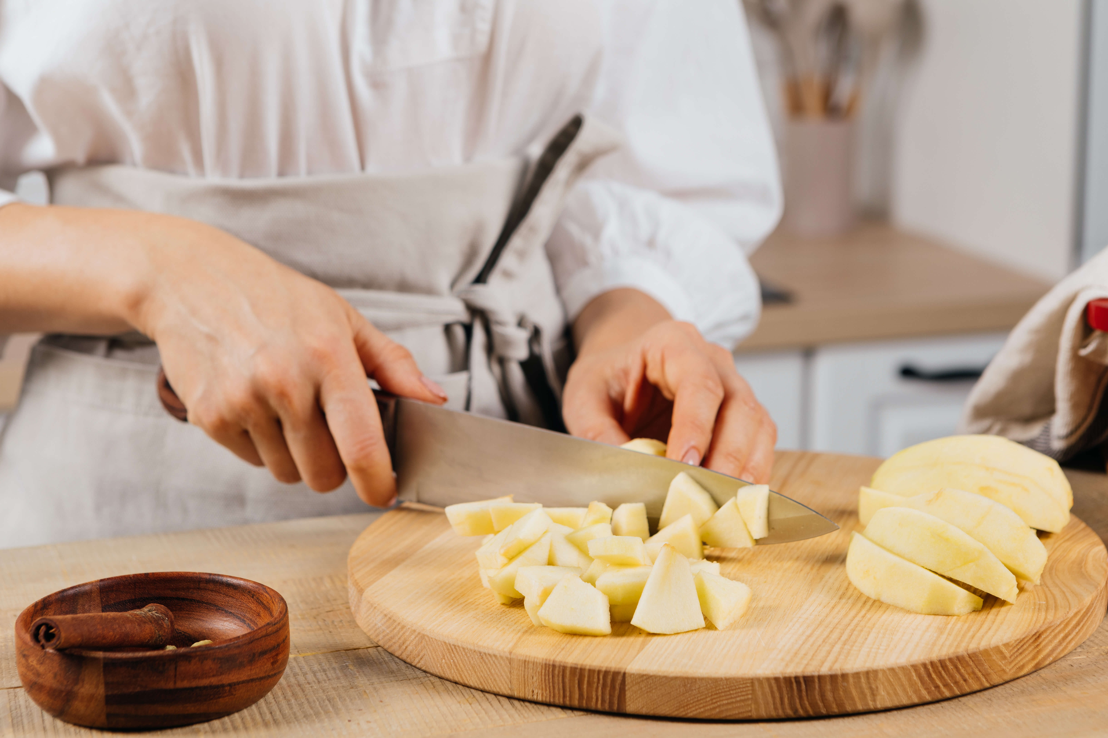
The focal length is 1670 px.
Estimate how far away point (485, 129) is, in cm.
83.4
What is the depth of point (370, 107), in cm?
79.8
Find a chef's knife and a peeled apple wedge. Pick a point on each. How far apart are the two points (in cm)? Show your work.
Chef's knife: pixel (547, 469), depth ≈ 72.7 cm
Peeled apple wedge: pixel (983, 476), depth ≈ 68.9 cm
Difference in the image plane ≈ 18.0 cm
Depth difference = 72.7 − 68.9 = 3.8 cm
Distance = √(difference in the image plane² + depth difference²) = √(18.0² + 3.8²) = 18.4 cm
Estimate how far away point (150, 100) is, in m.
0.77
